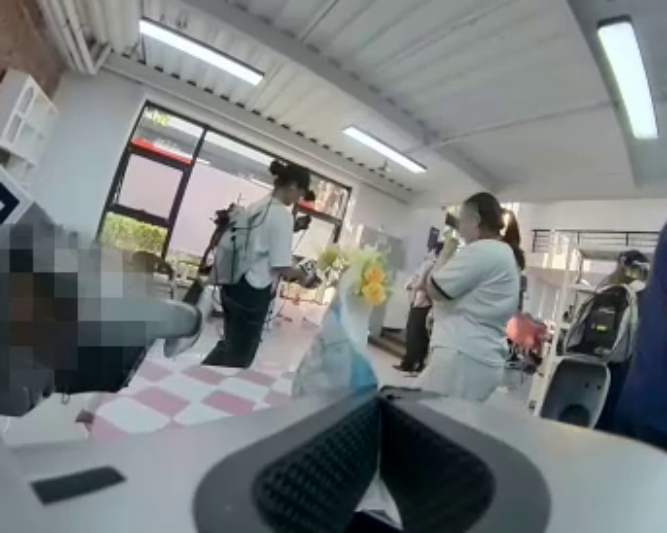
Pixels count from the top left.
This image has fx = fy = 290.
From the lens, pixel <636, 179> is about 2.24 m away.
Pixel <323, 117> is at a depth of 3.57 m.
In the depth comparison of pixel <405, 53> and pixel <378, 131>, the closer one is pixel <405, 53>.
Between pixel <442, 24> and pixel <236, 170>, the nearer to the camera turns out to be pixel <442, 24>.
